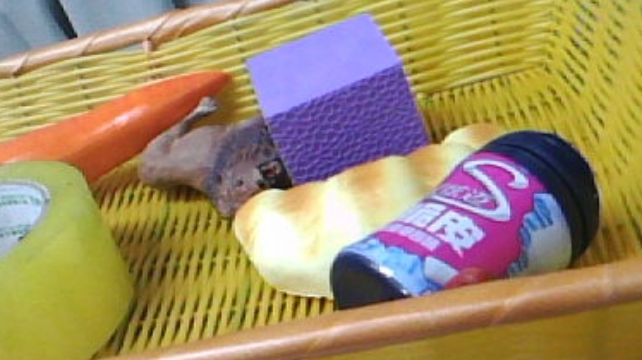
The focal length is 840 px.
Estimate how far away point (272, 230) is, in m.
0.31
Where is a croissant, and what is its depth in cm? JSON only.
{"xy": [294, 230], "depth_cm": 30.0}
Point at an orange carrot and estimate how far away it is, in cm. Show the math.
Location: (110, 134)
Edge pixels: (87, 111), (110, 169)
Size in the image = sqrt((110 - 87)^2 + (169 - 111)^2) = 62 px
True size: about 3.0 cm
Distance = focal length * true size / size in the image = 840 * 3.0 / 62 = 40.6 cm
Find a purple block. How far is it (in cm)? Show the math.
Location: (339, 108)
Edge pixels: (268, 127), (404, 75)
Size in the image = sqrt((404 - 268)^2 + (127 - 75)^2) = 146 px
True size: about 5.7 cm
Distance = focal length * true size / size in the image = 840 * 5.7 / 146 = 32.8 cm
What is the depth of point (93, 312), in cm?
32.0
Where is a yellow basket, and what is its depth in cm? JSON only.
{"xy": [541, 23], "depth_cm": 41.2}
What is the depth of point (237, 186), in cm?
35.6
